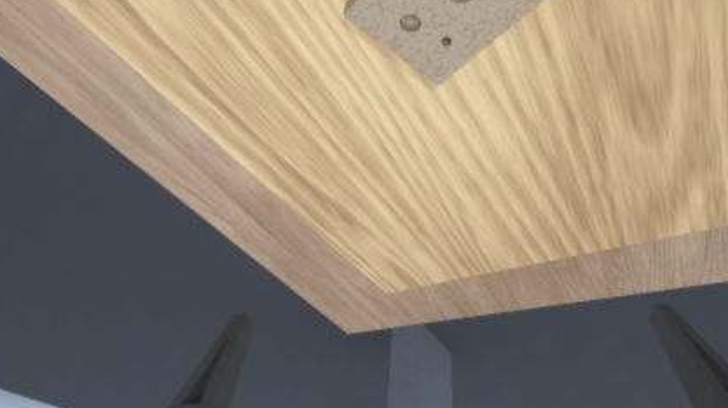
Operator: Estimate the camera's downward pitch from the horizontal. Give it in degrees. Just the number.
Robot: 36
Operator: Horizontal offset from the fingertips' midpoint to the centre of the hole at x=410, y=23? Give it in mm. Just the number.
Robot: 38
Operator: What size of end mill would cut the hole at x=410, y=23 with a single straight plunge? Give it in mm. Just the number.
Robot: 12
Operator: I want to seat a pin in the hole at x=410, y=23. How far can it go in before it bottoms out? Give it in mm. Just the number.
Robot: 7
